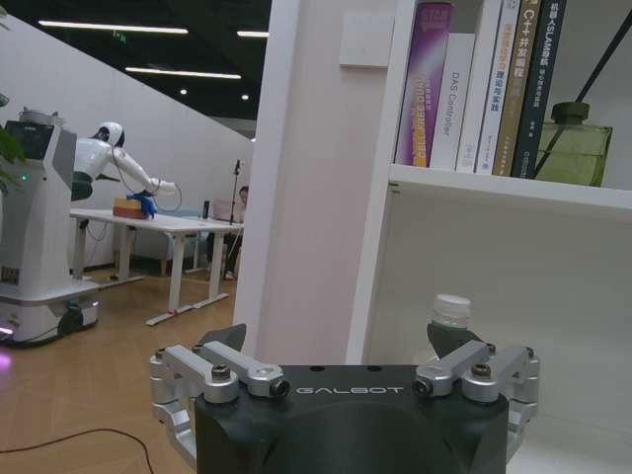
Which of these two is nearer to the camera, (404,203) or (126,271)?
(404,203)

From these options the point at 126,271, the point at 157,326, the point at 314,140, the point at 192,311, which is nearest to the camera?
the point at 314,140

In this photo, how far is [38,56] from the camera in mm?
3301

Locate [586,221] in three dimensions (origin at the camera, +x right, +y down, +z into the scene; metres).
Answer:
(0.421, -0.031, 0.600)

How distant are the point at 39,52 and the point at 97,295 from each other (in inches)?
84.66

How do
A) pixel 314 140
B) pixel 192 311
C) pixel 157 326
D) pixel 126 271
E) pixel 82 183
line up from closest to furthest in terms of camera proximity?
pixel 314 140, pixel 82 183, pixel 157 326, pixel 192 311, pixel 126 271

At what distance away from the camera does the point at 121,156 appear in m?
2.621

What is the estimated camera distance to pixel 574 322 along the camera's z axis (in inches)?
24.07

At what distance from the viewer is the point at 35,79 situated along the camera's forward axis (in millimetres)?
3294

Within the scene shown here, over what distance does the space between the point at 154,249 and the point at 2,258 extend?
199.9cm

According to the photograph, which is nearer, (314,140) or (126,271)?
(314,140)

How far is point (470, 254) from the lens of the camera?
2.096 feet

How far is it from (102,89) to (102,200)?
113.7 centimetres

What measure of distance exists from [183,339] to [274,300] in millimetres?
2117

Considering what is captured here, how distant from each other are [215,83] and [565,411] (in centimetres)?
669.0

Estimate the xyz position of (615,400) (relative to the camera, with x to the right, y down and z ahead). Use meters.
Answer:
(0.471, 0.251, 0.605)

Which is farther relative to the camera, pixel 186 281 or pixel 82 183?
pixel 186 281

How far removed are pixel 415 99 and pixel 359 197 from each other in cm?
23.4

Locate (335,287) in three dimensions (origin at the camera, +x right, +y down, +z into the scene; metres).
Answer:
(0.034, 0.084, 0.703)

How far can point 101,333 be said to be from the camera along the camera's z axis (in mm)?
2540

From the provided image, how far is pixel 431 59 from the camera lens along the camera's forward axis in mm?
467

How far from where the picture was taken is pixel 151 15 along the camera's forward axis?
19.885 ft

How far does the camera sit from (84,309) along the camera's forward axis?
250.9cm
